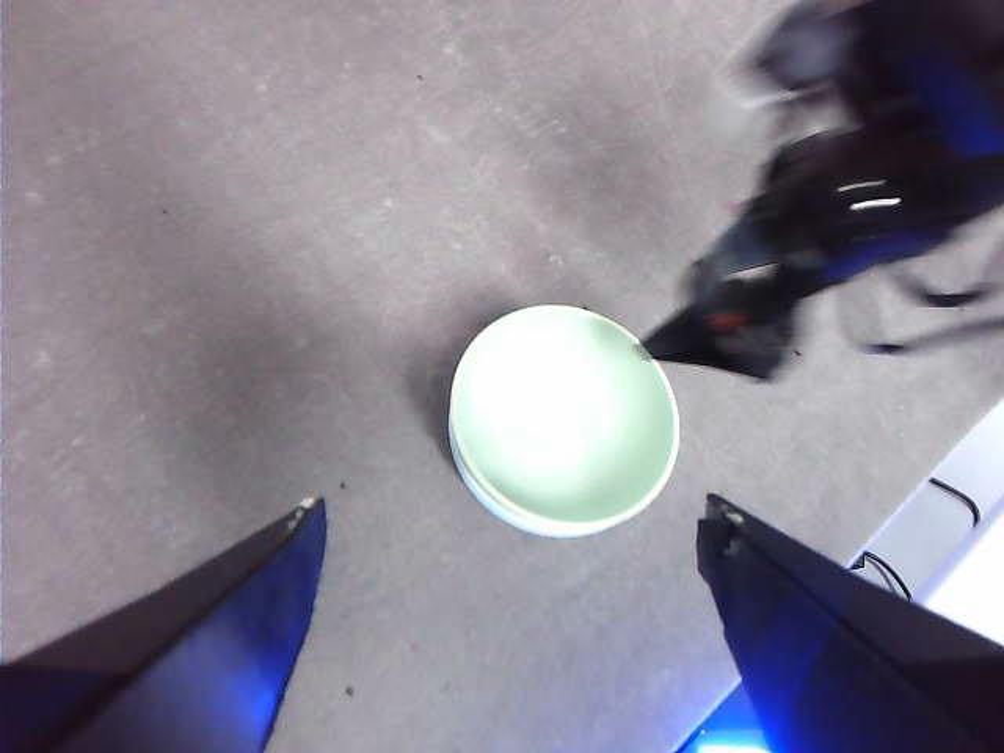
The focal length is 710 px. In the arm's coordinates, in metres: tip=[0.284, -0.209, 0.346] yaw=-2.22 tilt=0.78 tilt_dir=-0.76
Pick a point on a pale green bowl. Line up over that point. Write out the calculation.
Pale green bowl: at (562, 411)
Going straight down, the gripper lands at: (457, 644)
Gap right in the image ≈ 0.069 m
Gap up in the image ≈ 0.152 m
Image right, in the arm's axes = (cos(yaw), sin(yaw)) = (cos(-2.22), sin(-2.22)) = (-0.605, -0.797)
Image up, in the arm's axes = (-sin(yaw), cos(yaw)) = (0.797, -0.605)
Move = gap right × image right + gap up × image up = 0.069 × (-0.605, -0.797) + 0.152 × (0.797, -0.605) = (0.079, -0.147) m
Goal = tip + move = (0.284, -0.209) + (0.079, -0.147) = (0.363, -0.356) m
Distance to move = √(0.079² + (-0.147)²) = 0.167 m
Lined up before the move (within 0.02 m)? 0.167 ≥ 0.02, so no
